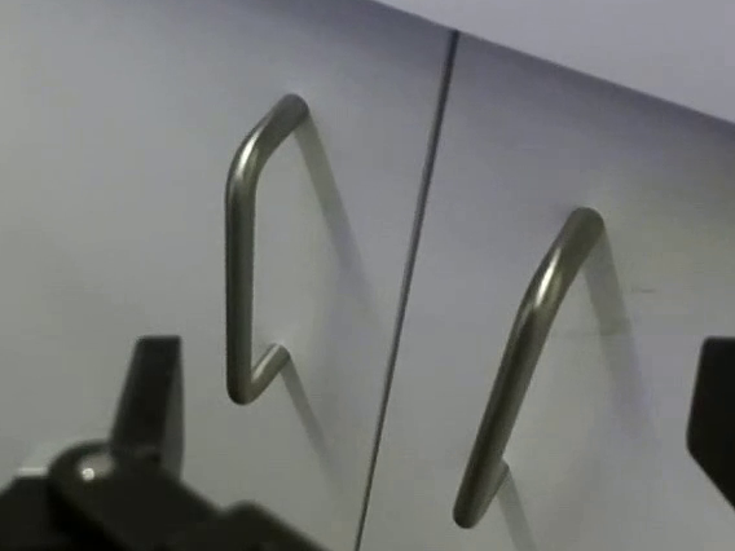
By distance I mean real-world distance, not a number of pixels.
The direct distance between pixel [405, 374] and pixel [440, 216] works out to 3.0 inches.
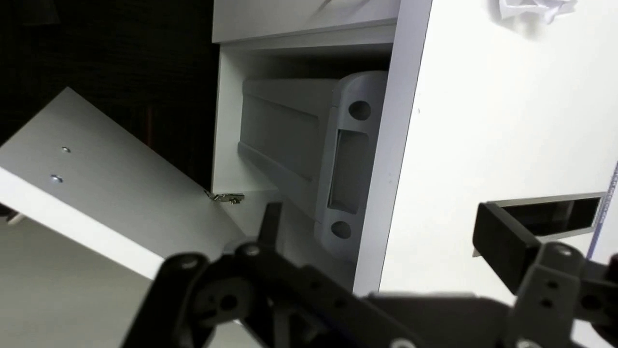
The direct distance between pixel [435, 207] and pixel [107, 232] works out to 11.9 inches.
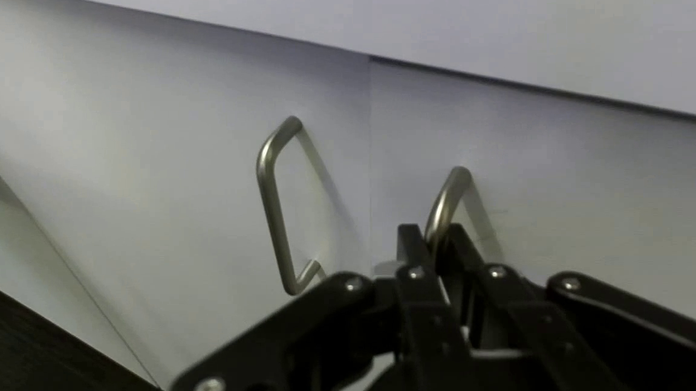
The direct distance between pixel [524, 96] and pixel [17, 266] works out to 35.0 inches.
